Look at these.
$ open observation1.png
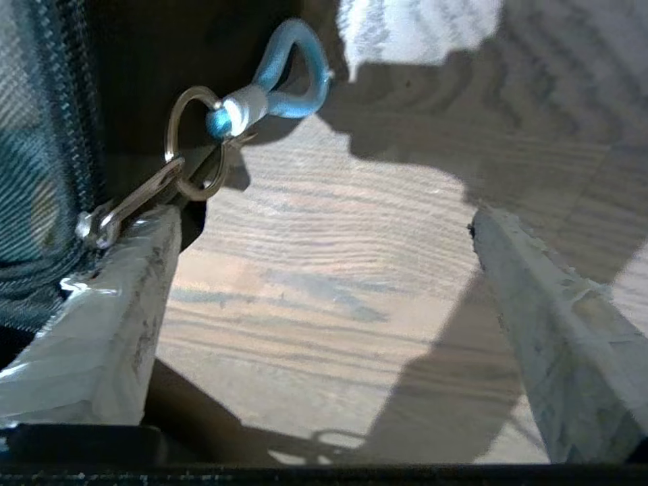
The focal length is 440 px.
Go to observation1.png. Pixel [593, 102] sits 24.0 cm from the camera.
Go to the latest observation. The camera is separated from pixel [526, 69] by 23.5 cm.
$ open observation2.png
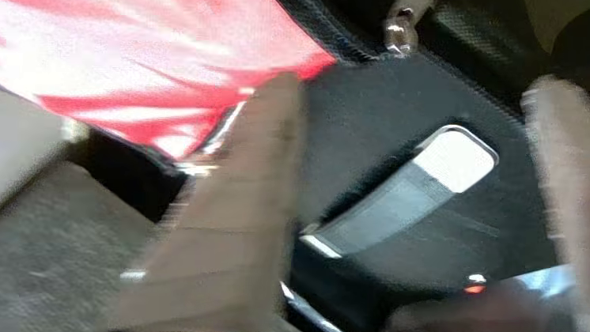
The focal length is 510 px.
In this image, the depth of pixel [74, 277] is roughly 70.9 cm.
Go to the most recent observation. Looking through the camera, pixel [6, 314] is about 67.4 cm away.
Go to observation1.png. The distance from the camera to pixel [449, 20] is 22.6 cm.
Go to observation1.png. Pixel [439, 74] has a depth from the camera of 24.3 cm.
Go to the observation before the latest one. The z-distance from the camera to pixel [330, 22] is 23.4 cm.
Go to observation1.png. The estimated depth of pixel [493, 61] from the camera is 23.6 cm.
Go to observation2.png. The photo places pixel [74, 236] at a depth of 72.1 cm.
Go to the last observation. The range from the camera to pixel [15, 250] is 69.4 cm.
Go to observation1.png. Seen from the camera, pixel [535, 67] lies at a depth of 23.4 cm.
